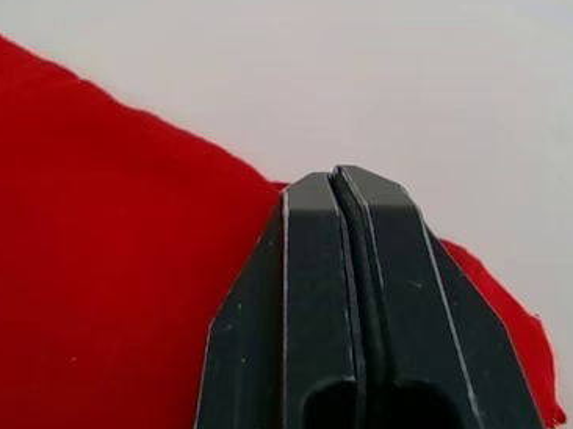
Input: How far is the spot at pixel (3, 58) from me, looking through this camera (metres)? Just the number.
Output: 0.118
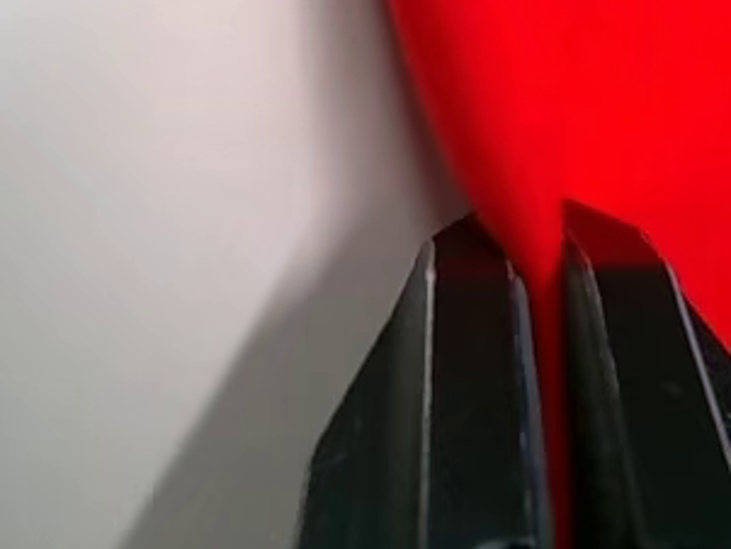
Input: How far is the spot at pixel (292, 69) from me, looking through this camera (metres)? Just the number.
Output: 0.098
